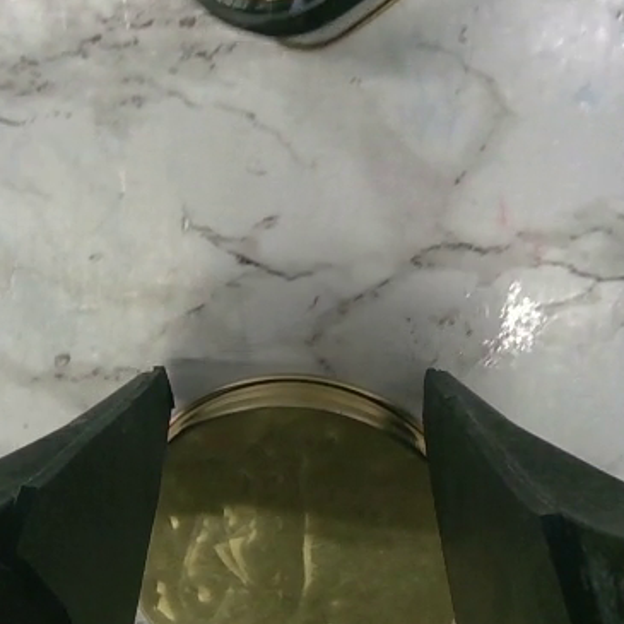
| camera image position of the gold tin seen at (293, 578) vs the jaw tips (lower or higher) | lower |
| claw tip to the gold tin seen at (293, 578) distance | 46 mm |
